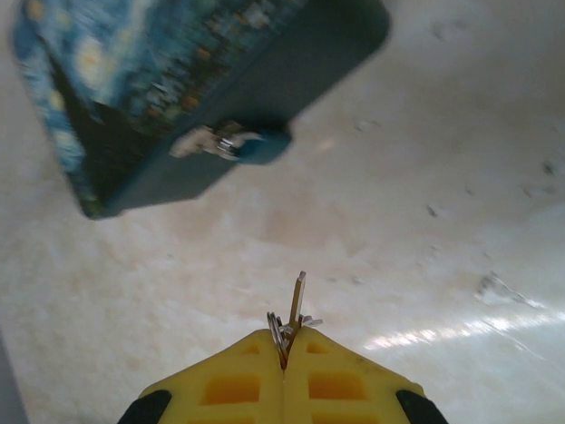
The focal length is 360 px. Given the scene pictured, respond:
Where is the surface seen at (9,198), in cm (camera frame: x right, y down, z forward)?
(-33.4, -1.7, 43.3)

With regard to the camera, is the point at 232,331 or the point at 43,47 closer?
the point at 43,47

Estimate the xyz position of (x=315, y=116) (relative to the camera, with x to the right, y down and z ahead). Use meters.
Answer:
(0.017, -0.051, 0.191)

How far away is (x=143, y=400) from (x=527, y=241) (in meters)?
0.15

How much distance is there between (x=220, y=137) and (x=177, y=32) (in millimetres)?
46

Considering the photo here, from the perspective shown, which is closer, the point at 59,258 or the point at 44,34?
the point at 44,34

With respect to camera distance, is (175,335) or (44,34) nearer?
(44,34)

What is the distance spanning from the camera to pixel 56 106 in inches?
7.57

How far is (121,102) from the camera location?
0.524ft

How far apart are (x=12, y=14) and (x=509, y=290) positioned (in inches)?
18.96

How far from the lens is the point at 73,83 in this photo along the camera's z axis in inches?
7.05

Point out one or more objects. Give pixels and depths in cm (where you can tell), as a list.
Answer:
- key (297,303)
- silver clasp (199,140): 15.7 cm

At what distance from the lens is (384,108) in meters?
0.17

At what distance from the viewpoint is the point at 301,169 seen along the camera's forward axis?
20.1 centimetres

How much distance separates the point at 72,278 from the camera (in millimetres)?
373

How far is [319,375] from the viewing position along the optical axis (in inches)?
2.76

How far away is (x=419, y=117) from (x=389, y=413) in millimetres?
138

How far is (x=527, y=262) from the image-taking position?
0.482 ft
